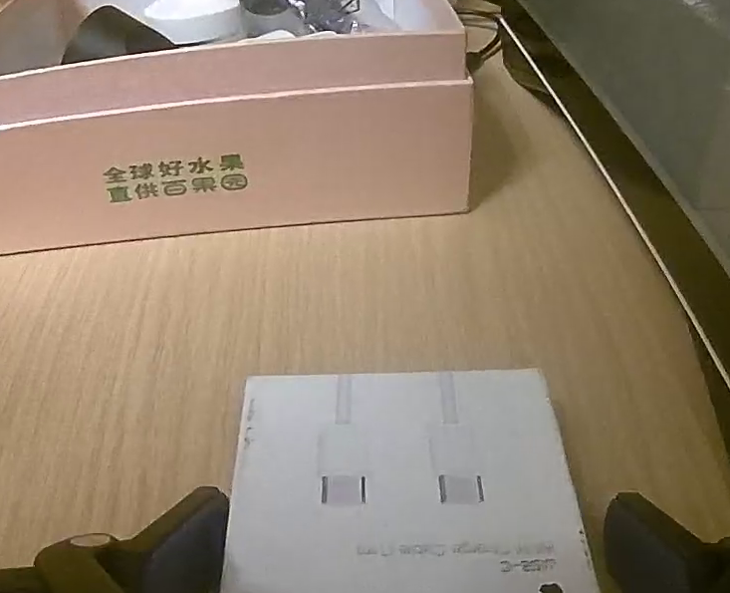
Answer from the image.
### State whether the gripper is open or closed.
The gripper is open.

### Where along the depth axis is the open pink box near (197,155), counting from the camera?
~241mm

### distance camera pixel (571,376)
~200mm

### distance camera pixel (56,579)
~80mm

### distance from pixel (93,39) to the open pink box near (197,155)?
~135mm

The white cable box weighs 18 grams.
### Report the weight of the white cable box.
The white cable box weighs 18 grams.

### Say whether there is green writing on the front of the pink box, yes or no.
Yes, there is green writing on the front of the pink box.

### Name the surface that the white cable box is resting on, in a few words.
A wooden tabletop

